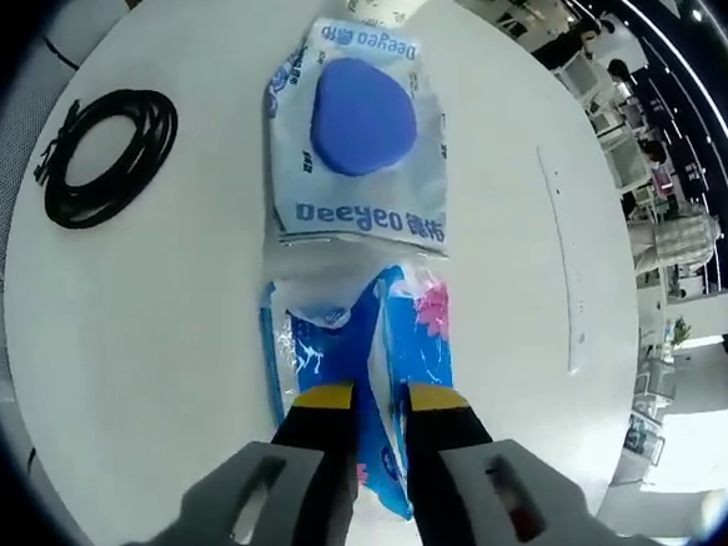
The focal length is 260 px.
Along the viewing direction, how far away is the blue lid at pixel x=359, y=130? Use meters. 0.151 meters
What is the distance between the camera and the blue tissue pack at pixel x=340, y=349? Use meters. 0.112 meters
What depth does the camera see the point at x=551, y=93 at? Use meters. 0.393 meters
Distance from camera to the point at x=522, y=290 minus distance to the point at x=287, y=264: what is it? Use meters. 0.070 meters
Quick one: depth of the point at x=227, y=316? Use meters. 0.121 meters
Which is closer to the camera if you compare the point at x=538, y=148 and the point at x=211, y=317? the point at x=211, y=317
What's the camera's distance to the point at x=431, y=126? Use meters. 0.174 meters
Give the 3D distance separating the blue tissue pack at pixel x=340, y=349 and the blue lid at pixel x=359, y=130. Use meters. 0.130 meters
